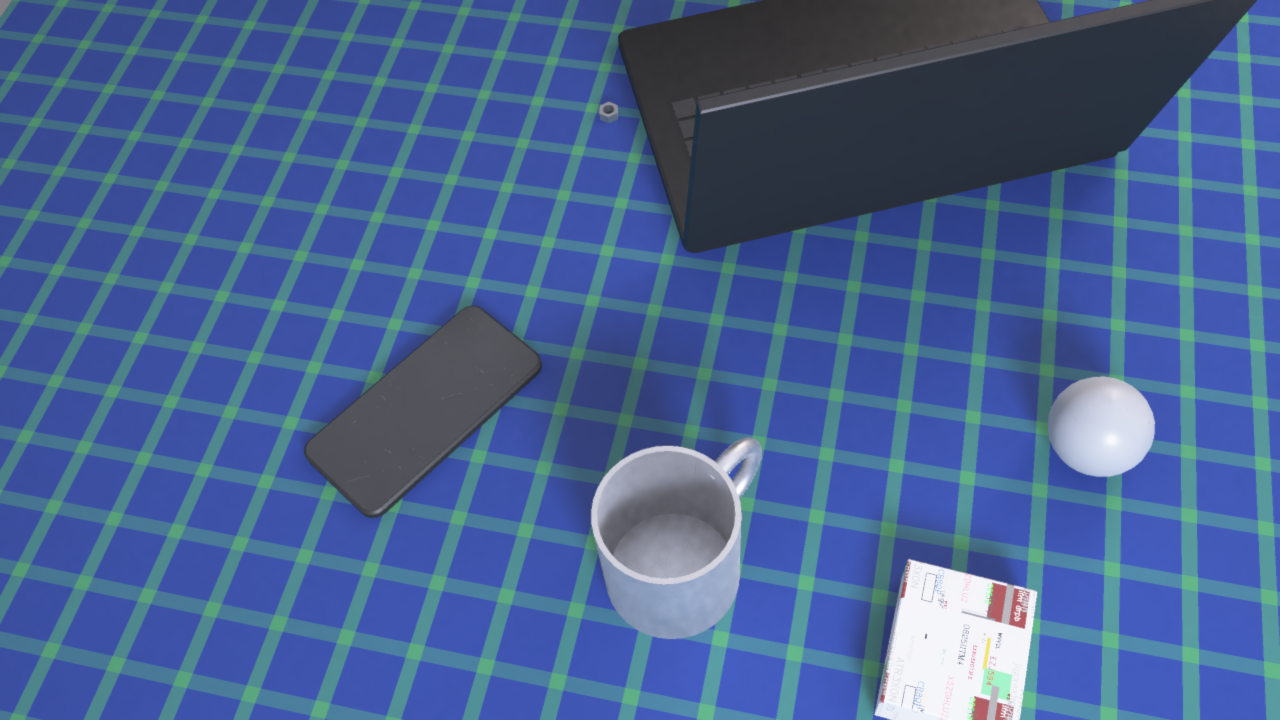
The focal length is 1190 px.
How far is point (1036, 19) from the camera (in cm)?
86.9
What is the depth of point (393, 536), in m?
0.699
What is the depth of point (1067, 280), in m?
0.763
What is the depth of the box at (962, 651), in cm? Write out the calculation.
Physical span ≈ 6.9 cm
Endpoints: (890, 637), (1026, 664)
Apparent span = √((1026 - 890)² + (664 - 637)²) = 139 px
Depth = focal length × physical span / apparent span = 1190 × 6.9 / 139 = 59.1 cm
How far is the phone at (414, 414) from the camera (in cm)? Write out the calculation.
Physical span ≈ 14.5 cm
Endpoints: (335, 487), (508, 330)
Apparent span = √((508 - 335)² + (487 - 330)²) = 234 px
Depth = focal length × physical span / apparent span = 1190 × 14.5 / 234 = 73.7 cm
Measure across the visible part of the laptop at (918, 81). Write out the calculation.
Physical span ≈ 37.6 cm
Endpoints: (650, 143), (1252, 5)
Apparent span = √((1252 - 650)² + (143 - 5)²) = 618 px
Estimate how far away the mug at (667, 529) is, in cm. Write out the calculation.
Physical span ≈ 10.5 cm
Endpoints: (649, 634), (682, 448)
Apparent span = √((682 - 649)² + (634 - 448)²) = 189 px
Depth = focal length × physical span / apparent span = 1190 × 10.5 / 189 = 66.1 cm
